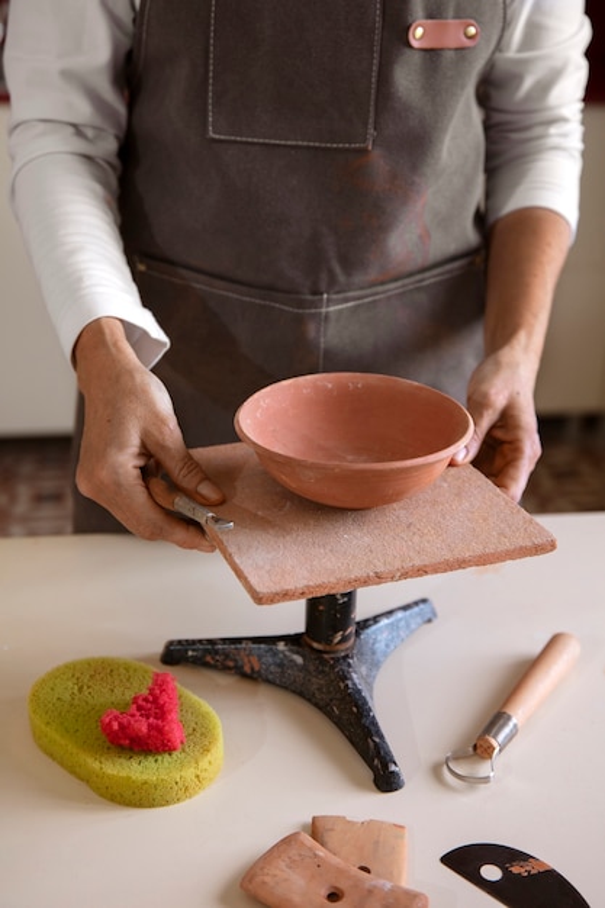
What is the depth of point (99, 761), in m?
0.831
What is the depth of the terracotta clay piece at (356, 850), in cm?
75.5
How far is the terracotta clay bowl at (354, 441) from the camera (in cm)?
92.7
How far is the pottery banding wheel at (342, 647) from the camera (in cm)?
85.8
